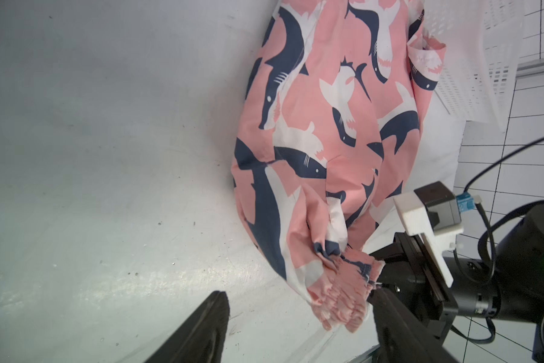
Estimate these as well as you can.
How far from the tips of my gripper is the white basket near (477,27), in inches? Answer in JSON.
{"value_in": 15.7}
